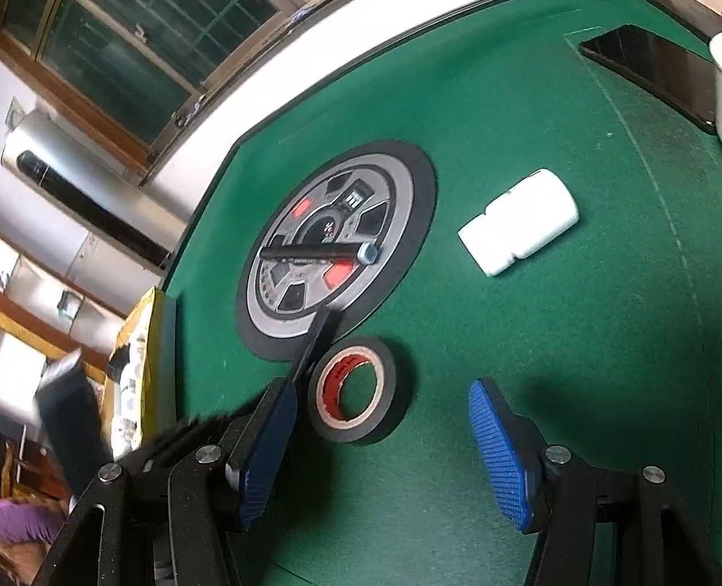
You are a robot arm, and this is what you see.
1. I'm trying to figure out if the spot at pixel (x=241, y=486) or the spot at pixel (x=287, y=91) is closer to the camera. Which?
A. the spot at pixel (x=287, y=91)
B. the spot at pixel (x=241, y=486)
B
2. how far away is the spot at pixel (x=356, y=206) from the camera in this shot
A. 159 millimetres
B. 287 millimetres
B
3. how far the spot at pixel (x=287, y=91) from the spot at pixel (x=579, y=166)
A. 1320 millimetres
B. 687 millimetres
A
